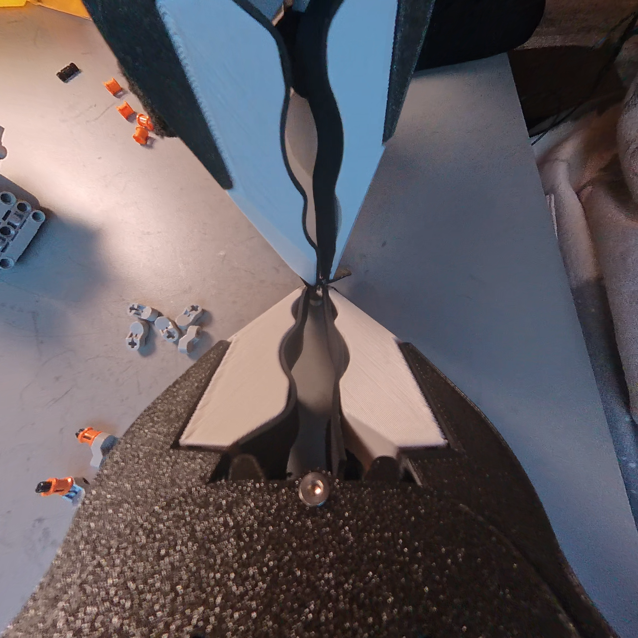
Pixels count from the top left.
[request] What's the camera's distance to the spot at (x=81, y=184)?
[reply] About 17.5 centimeters from the camera.
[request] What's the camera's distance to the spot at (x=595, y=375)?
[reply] About 14.5 centimeters from the camera.
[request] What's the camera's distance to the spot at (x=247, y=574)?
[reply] About 4.2 centimeters from the camera.
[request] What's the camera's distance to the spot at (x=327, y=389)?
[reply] About 14.2 centimeters from the camera.
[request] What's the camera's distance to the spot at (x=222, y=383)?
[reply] About 8.0 centimeters from the camera.
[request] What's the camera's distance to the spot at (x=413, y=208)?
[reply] About 16.8 centimeters from the camera.
